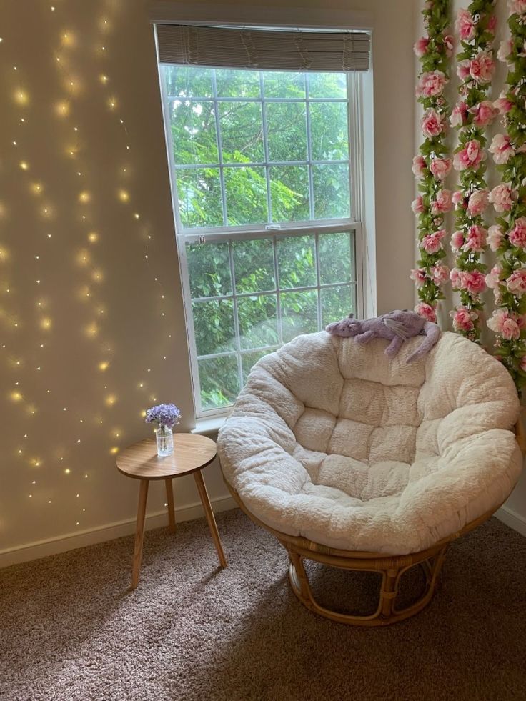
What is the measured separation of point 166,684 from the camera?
1608mm

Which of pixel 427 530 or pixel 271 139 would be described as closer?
pixel 427 530

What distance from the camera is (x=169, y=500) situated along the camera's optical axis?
7.62ft

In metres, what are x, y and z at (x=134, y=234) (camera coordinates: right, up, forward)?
(-0.54, 0.49, 2.16)

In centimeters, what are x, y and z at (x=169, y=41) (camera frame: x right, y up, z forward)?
(-38, 125, 206)

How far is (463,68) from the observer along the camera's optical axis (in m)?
2.06

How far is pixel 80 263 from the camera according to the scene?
211 cm

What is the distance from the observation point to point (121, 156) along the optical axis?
2074mm

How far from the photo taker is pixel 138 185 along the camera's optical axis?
83.6 inches

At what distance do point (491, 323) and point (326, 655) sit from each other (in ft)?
4.53

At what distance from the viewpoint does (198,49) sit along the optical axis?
2.11 metres

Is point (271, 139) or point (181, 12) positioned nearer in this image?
point (181, 12)

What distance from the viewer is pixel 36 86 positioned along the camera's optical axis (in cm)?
192

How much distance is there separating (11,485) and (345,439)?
4.70 ft

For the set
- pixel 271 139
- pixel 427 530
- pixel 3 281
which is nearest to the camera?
pixel 427 530

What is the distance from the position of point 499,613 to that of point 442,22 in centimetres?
235

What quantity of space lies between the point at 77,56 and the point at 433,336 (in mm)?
1803

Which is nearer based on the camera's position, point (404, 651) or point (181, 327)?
point (404, 651)

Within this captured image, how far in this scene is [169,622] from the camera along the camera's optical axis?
1.84m

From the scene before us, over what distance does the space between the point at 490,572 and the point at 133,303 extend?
1.81 m

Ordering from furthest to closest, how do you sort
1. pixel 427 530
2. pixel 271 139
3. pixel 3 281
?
pixel 271 139
pixel 3 281
pixel 427 530

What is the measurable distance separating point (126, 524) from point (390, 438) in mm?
1265

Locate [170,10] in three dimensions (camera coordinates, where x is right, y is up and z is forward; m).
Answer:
(-0.36, 1.34, 2.02)
